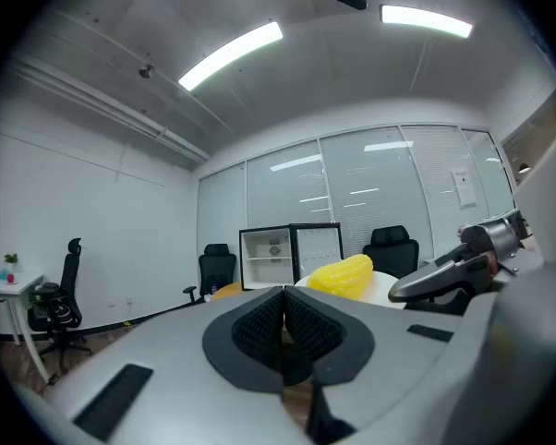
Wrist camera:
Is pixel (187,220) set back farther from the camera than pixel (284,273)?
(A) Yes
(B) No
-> A
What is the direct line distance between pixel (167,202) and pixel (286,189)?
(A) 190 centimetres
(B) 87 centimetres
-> A
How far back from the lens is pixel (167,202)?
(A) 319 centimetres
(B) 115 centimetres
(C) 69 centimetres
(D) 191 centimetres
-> D
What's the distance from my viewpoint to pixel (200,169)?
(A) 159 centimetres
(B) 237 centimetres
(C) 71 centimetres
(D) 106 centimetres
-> B
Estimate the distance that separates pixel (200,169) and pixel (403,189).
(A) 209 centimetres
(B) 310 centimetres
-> B
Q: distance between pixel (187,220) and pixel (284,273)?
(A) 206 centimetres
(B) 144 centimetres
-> A
